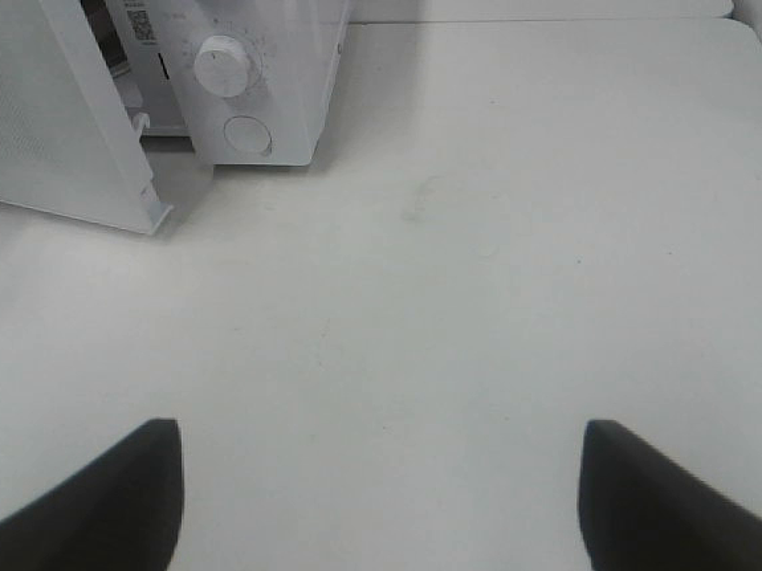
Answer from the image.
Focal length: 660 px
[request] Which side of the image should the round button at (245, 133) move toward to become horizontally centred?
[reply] right
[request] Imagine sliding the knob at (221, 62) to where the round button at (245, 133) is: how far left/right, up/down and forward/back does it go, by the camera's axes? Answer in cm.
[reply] right: 0 cm, down: 3 cm, forward: 6 cm
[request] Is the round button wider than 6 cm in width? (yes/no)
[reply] no
